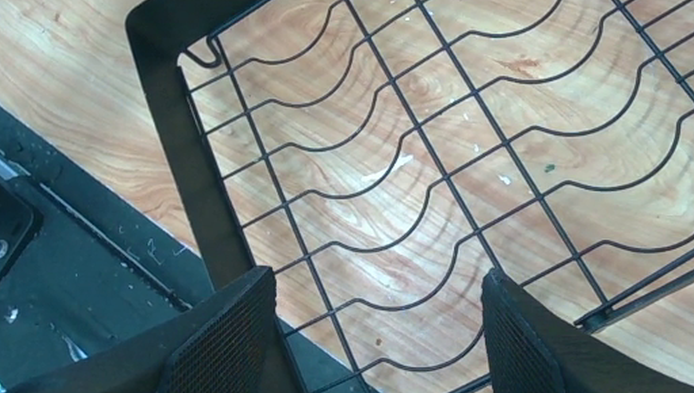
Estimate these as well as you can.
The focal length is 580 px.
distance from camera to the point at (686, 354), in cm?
26.6 cm
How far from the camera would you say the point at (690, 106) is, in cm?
29.0 cm
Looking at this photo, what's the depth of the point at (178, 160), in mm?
345 mm
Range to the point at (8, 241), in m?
0.450 m
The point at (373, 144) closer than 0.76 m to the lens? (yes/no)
yes
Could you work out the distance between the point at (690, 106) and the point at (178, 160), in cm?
28.3 cm
